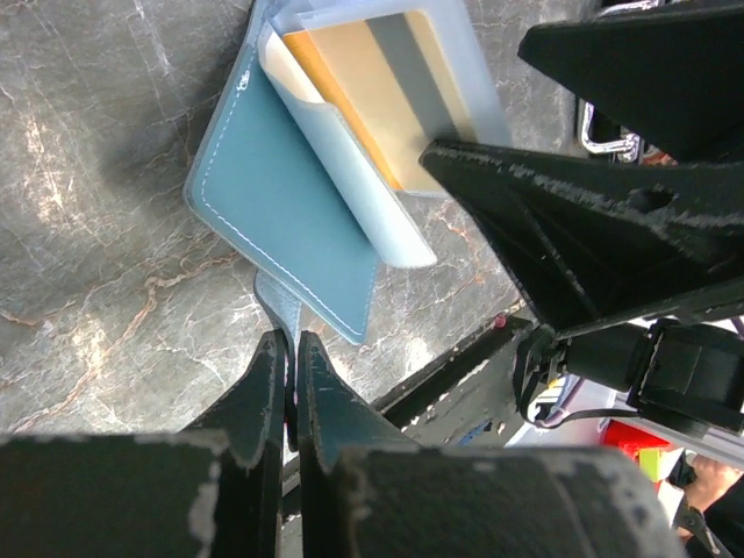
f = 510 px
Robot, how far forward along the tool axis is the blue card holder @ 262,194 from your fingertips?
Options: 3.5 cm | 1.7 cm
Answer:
3.5 cm
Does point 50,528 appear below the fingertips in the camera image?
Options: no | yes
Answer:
yes
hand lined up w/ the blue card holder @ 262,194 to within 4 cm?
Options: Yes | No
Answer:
Yes
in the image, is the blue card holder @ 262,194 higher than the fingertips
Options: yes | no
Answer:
yes
